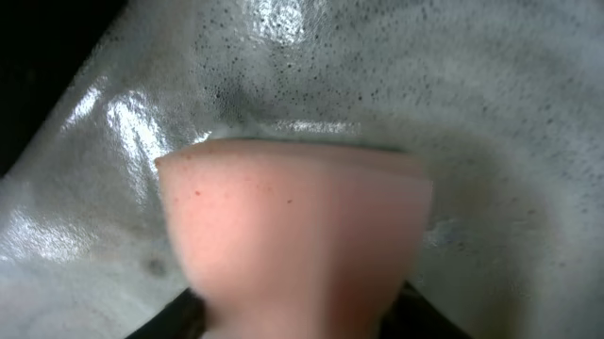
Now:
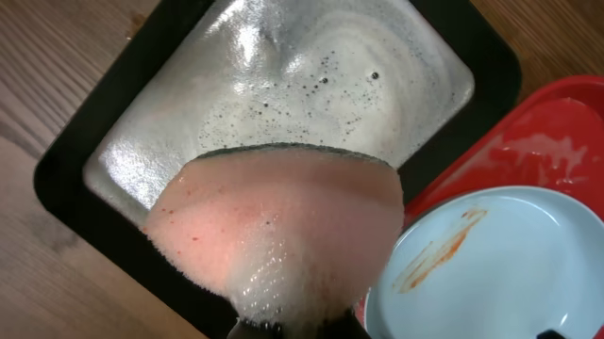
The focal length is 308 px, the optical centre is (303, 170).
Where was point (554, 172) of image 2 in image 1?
out of view
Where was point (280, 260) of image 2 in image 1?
moved
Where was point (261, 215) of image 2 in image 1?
moved
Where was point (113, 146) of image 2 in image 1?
out of view
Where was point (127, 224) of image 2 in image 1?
out of view
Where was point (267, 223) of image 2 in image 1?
moved
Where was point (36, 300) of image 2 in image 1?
out of view
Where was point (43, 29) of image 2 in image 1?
out of view
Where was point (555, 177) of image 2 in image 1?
out of view
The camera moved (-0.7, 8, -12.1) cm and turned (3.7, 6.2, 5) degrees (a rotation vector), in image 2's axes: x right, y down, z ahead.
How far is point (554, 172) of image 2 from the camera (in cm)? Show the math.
Same point in image 1: out of view, so can't triangulate
Depth ≈ 22.5 cm
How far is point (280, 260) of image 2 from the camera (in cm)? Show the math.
Same point in image 1: it moved, so can't triangulate
Depth ≈ 6.7 cm
